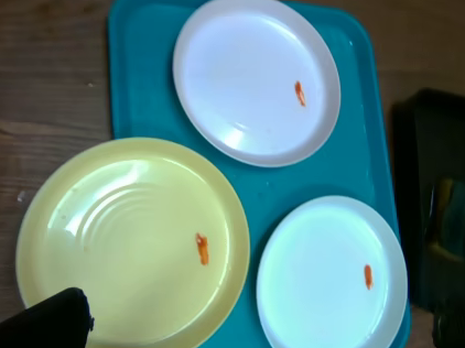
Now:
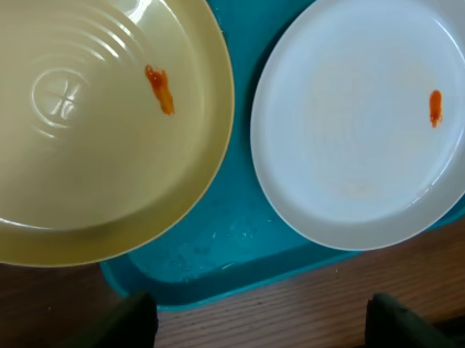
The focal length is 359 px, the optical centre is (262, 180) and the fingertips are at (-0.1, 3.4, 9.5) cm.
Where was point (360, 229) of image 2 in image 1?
out of view
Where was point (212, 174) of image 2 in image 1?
[229, 309]
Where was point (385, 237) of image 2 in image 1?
out of view
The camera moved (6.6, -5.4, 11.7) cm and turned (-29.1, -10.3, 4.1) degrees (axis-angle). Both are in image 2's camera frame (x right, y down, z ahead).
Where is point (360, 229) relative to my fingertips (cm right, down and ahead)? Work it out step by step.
Match in image 1: out of view, so can't triangulate
Depth by eye ≈ 27.7 cm
Right of the camera = (x - centre x) × depth / focal length = (360 - 262) × 27.7 / 359 = 7.6 cm
Down from the camera = (y - centre y) × depth / focal length = (229 - 180) × 27.7 / 359 = 3.8 cm
From the fingertips = (right, down, depth) - fingertips = (7.6, 3.8, 27.7) - (-0.1, 3.4, 9.5) = (7.7, 0.4, 18.2) cm
Between the fingers? no
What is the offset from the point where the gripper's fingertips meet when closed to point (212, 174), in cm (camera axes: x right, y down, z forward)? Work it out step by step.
Match in image 1: (229, 309)
Lens distortion: small
With the camera's turn undone = (229, 309) rotated by (29.1, 10.3, -4.1) degrees = (297, 120)
Disparity in x = 297 - 212 = 85 px
Pixels from centre = 297 - 262 = 35 px
Depth = (focal length × move right - pixels from centre × move ahead) / disparity = (359 × 6.6 - 35 × 11.7) / 85 = (2369.4 - 409.5) / 85 = 1959.9 / 85 = 23.1 cm
Right of the camera = (x - centre x) × depth / focal length = (212 - 262) × 23.1 / 359 = -3.2 cm
Down from the camera = (y - centre y) × depth / focal length = (174 - 180) × 23.1 / 359 = -0.4 cm
From the fingertips = (right, down, depth) - fingertips = (-3.2, -0.4, 23.1) - (-0.1, 3.4, 9.5) = (-3.1, -3.8, 13.6) cm
Between the fingers? no
